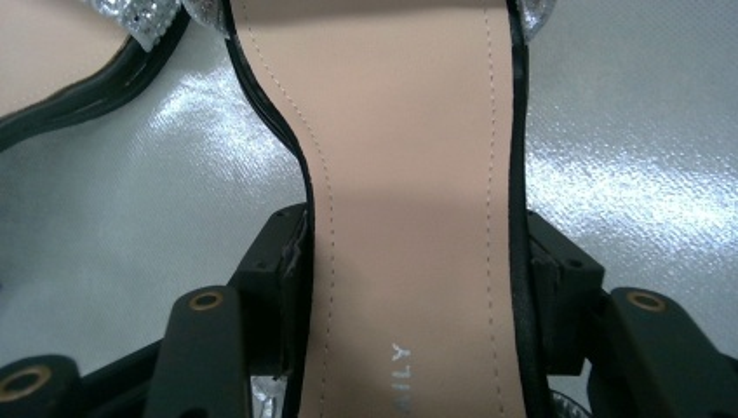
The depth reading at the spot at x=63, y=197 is 15.2 cm.
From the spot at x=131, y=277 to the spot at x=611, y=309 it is 15.7 cm.
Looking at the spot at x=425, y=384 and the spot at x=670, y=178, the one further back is the spot at x=670, y=178.
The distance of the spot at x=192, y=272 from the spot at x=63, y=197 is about 6.5 cm.
